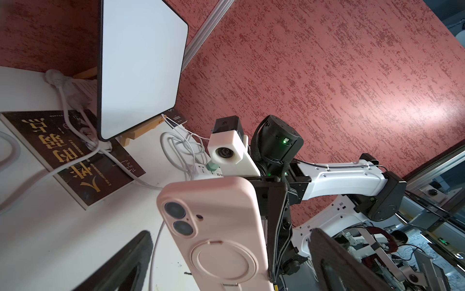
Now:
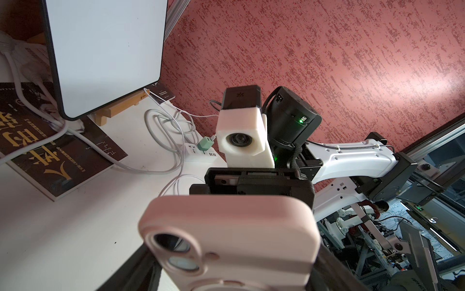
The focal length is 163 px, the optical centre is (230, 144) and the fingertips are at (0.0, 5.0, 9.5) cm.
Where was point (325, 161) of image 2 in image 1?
[314, 178]
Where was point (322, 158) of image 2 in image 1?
[311, 175]
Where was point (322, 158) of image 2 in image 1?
[311, 176]
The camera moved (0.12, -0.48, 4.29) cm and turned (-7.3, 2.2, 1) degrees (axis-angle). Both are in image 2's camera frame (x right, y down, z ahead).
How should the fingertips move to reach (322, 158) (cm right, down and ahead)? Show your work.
In image 1: (311, 176)
Lens distortion: small, but non-square pixels can throw off triangulation
Depth by eye ≈ 27.4 cm
Right of the camera = (x − centre x) × depth / focal length = (322 − 230) × 27.4 / 163 = 15.5 cm
Down from the camera = (y − centre y) × depth / focal length = (158 − 144) × 27.4 / 163 = 2.4 cm
Offset = (right, down, depth) − fingertips = (15.5, 2.4, 27.4) − (0.0, 5.0, 9.5) = (15.5, -2.6, 17.9) cm
Between the fingers? no
